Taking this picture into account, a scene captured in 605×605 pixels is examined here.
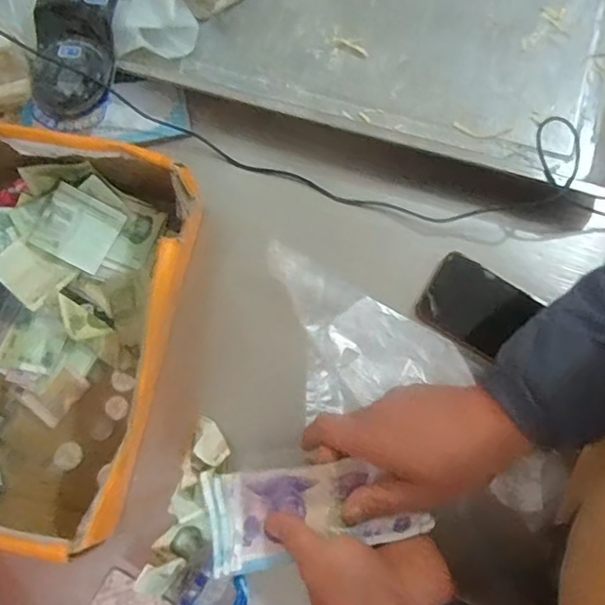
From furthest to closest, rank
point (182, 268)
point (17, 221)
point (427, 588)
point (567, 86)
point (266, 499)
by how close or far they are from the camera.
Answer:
point (567, 86)
point (17, 221)
point (182, 268)
point (266, 499)
point (427, 588)

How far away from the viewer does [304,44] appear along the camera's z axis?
61.6cm

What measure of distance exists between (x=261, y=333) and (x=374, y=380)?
0.124m

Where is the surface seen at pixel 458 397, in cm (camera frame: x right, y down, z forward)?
(10.8, 6.4, 39.5)

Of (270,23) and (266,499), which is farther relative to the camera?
(270,23)

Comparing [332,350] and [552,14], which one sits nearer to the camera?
[332,350]

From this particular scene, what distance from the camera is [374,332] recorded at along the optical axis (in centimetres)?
54.8

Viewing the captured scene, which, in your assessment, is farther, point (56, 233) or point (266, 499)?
point (56, 233)

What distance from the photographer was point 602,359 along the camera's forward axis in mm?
348

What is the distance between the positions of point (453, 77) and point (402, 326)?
0.279m

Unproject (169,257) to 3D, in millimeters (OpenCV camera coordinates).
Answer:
(-111, -39, 477)

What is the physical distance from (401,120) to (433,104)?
0.039 meters

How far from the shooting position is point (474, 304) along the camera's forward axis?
618 mm

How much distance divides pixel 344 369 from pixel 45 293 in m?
0.283

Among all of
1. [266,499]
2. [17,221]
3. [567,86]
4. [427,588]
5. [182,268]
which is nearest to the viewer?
[427,588]

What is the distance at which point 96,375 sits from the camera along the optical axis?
54.7 cm

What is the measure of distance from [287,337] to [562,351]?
283 mm

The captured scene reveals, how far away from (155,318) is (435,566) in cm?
27.2

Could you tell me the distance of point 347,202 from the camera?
1.898 ft

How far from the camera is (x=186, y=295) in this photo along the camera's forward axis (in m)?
0.578

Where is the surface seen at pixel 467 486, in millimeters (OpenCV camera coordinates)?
(106, 117, 373)

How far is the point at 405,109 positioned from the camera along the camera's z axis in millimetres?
588

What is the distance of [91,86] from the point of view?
1.789 feet
